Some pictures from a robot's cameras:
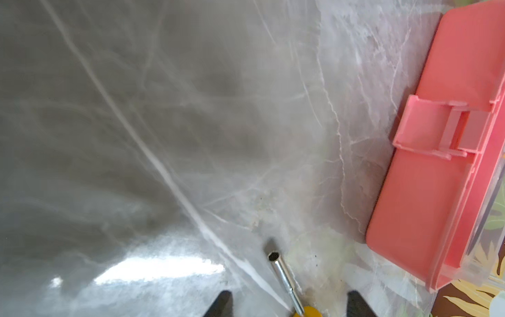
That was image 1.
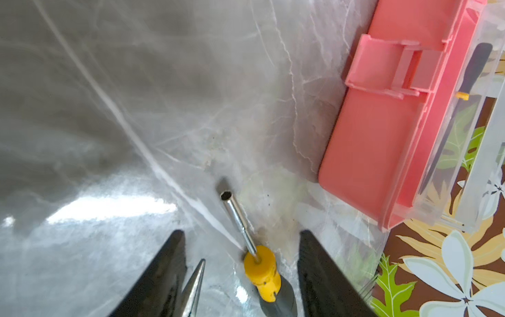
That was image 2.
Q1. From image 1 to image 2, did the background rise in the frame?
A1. yes

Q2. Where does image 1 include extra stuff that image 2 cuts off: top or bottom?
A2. top

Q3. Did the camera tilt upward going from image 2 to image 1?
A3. yes

